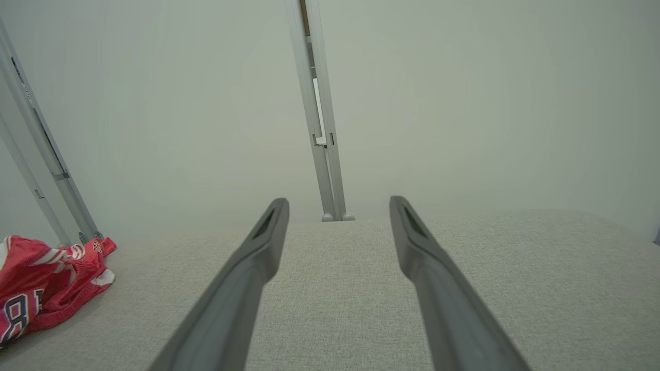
What's the z-distance of pixel (287,182) from the camera?
A. 178.4 cm
B. 83.1 cm
Answer: B
What's the z-distance of pixel (379,21) from the camera?
A. 230.7 cm
B. 63.2 cm
C. 149.8 cm
D. 97.3 cm
Answer: B
What's the z-distance of pixel (145,173) from the camera?
A. 12.0 cm
B. 90.6 cm
C. 46.2 cm
D. 23.5 cm
Answer: B
What's the z-distance of pixel (334,349) from the camera?
A. 15.3 cm
B. 25.1 cm
C. 41.1 cm
Answer: B
What's the z-distance of pixel (606,81) from the camera?
A. 59.3 cm
B. 98.4 cm
Answer: A
